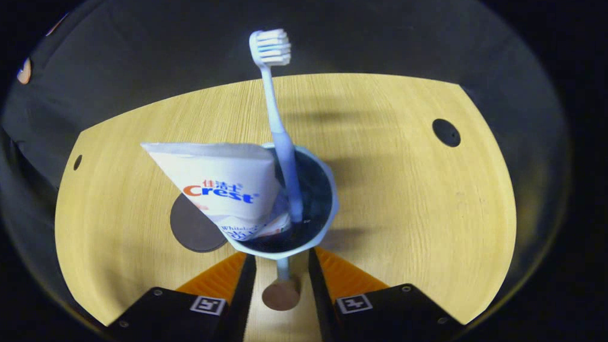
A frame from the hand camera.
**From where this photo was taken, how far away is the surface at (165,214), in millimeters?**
About 213 millimeters from the camera.

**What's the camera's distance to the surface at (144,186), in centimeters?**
23.0 centimeters.

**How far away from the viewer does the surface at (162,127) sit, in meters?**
Roughly 0.274 meters from the viewpoint.

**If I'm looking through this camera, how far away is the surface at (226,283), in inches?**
It's about 3.5 inches away.

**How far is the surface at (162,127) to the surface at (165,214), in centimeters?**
roughly 18.6 centimeters

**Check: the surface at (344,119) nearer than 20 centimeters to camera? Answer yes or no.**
No

